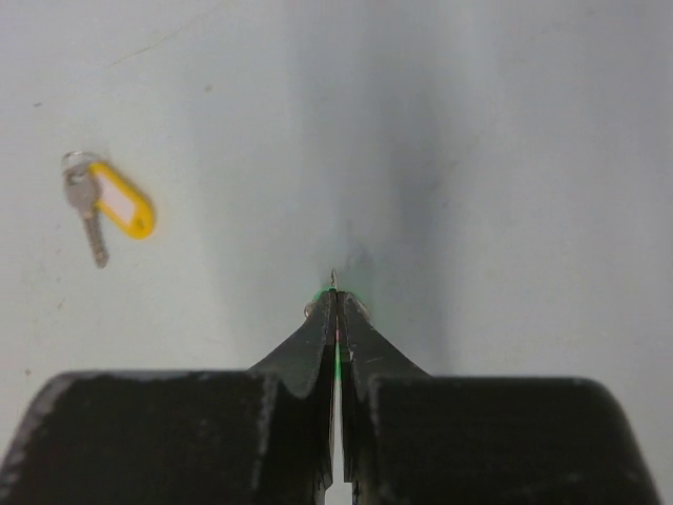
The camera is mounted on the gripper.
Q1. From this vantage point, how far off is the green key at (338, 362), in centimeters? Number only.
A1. 8.9

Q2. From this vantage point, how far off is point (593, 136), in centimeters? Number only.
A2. 14.2

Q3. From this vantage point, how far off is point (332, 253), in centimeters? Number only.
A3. 17.9

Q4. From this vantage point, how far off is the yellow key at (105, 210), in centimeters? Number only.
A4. 21.2

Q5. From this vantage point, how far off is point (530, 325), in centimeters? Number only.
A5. 15.8

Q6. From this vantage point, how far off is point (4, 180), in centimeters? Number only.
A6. 23.6

